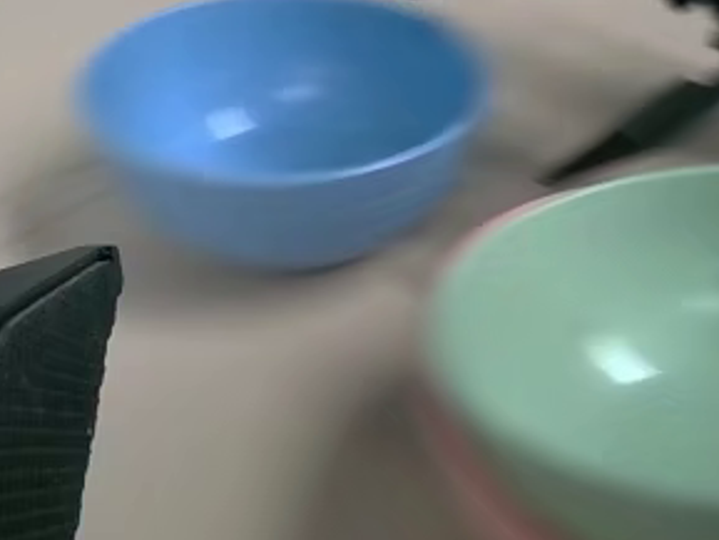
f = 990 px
Which is the more faraway one, the spot at pixel (31, 359) or the spot at pixel (297, 103)? Tell me briefly.
The spot at pixel (297, 103) is further away.
Which is the more faraway one, the spot at pixel (53, 227) or the spot at pixel (75, 461)? Tell me briefly.
The spot at pixel (53, 227) is further away.
Can you estimate how far the spot at pixel (414, 41) is from the spot at pixel (297, 103)? No need to be exact. Tell me briefly.
About 6 centimetres apart.
Looking at this photo, what's the depth of the spot at pixel (414, 41)? No need to be exact. Tell me briefly.
That's 36 centimetres.
Please compute the straight-line distance between the spot at pixel (75, 461) and the spot at pixel (148, 38). No need to be exact. Tell me briefly.
They're about 31 centimetres apart.
What is the depth value of the spot at pixel (148, 38)? No need to be exact. Tell me briefly.
It's roughly 37 centimetres from the lens.
Measure how far the spot at pixel (53, 227) and the spot at pixel (31, 359) are from each other. No need to be exact. Tell me briefly.
Straight line: 30 centimetres.
Depth reading at the spot at pixel (16, 227)? No need to be exact. Tell me briefly.
37 centimetres.
